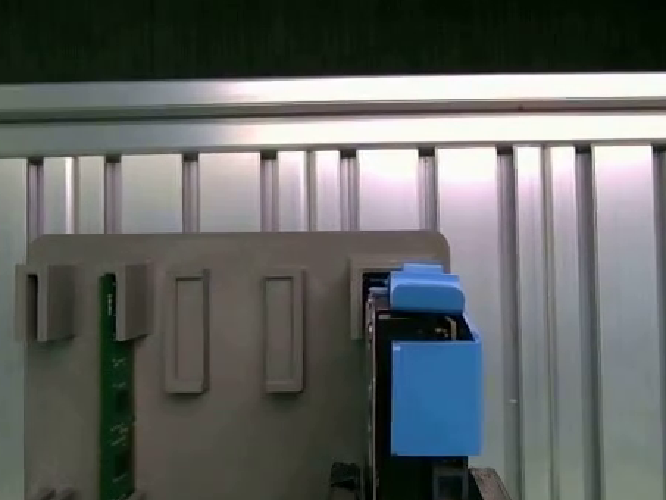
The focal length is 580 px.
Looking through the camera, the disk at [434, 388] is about 12.5 centimeters away.
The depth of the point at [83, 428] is 29.0 centimeters.
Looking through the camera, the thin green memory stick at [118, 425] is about 27.4 centimeters away.
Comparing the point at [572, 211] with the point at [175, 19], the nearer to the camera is the point at [572, 211].
